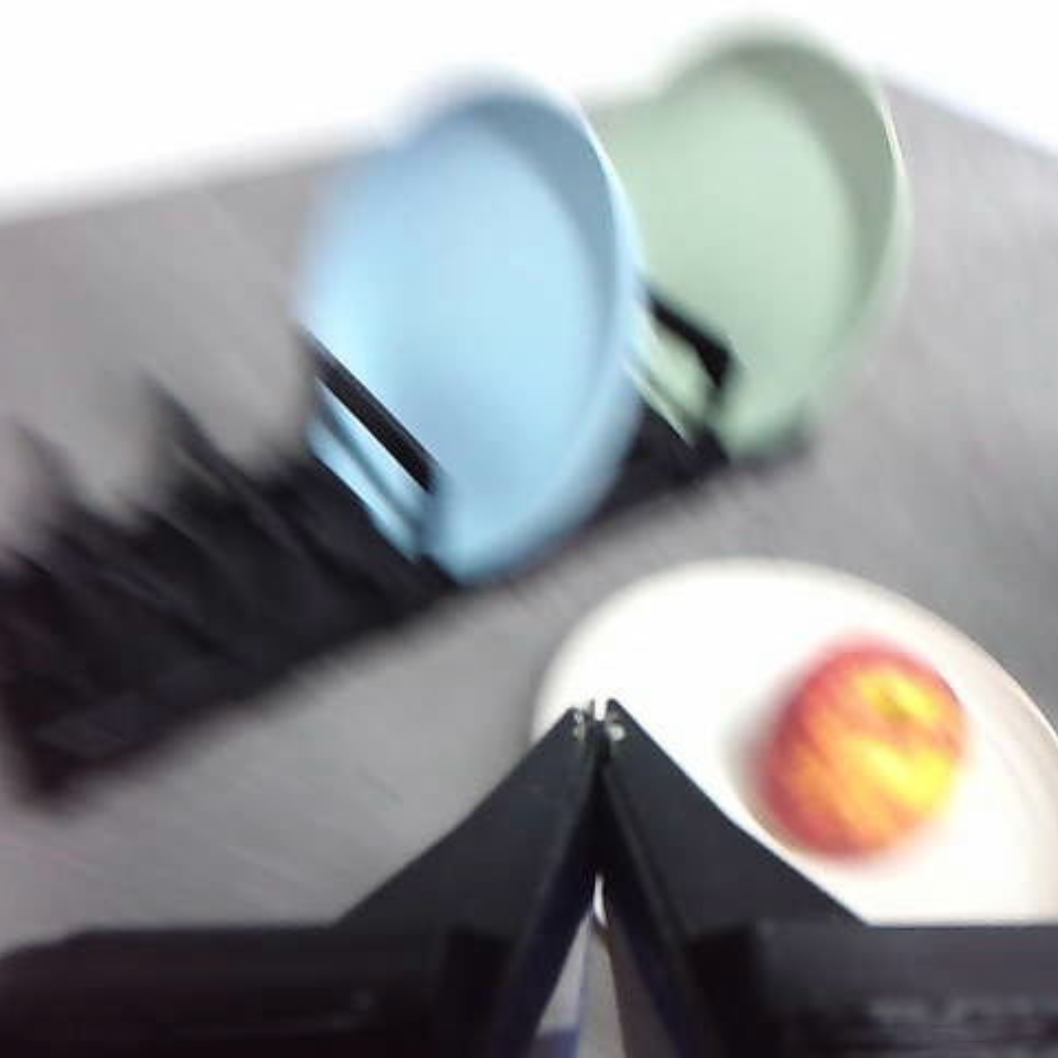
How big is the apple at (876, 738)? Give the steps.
Actual size: about 7.6 cm
Opposite edges: (785, 830), (937, 677)
Size in pixels = sqrt((937 - 785)^2 + (830 - 677)^2) = 216 px
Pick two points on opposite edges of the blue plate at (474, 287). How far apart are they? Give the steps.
Actual size: about 20.7 cm
Opposite edges: (454, 107), (494, 572)
Size in pixels = sqrt((494 - 454)^2 + (572 - 107)^2) = 467 px
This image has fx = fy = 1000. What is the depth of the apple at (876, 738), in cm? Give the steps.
Depth = focal length * actual size / size in pixels = 1000 * 7.6 / 216 = 35.2 cm
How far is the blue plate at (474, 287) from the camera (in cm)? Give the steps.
Depth = focal length * actual size / size in pixels = 1000 * 20.7 / 467 = 44.3 cm
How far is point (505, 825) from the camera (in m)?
0.10
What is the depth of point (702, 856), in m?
0.09
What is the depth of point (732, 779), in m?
0.40
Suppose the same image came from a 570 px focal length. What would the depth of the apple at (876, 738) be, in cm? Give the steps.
Depth = focal length * actual size / size in pixels = 570 * 7.6 / 216 = 20.1 cm
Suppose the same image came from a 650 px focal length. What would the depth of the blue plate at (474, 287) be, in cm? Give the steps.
Depth = focal length * actual size / size in pixels = 650 * 20.7 / 467 = 28.8 cm
